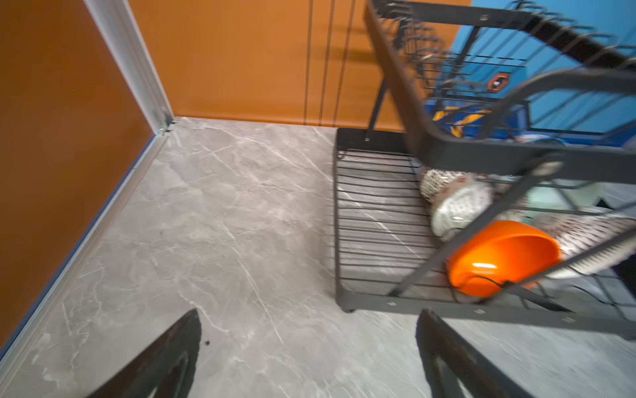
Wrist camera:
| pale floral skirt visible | 0. |
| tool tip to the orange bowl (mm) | 332 |
